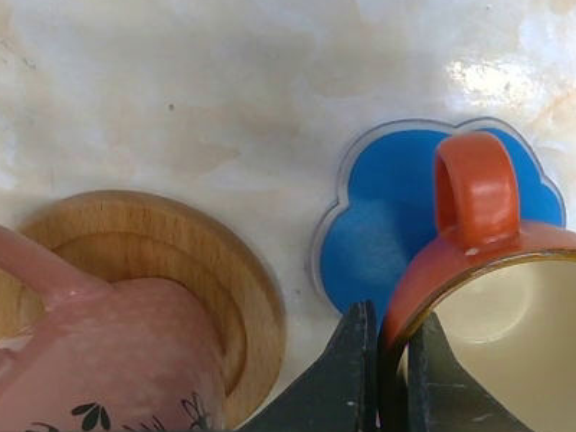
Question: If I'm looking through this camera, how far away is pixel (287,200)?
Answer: 7 in.

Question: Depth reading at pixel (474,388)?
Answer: Roughly 4 in from the viewpoint.

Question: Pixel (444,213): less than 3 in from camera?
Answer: Nope.

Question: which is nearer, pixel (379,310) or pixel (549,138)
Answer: It looks like pixel (549,138) is nearer.

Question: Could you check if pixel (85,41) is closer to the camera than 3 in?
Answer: Nope.

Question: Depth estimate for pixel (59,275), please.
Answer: I'd say 6 in.

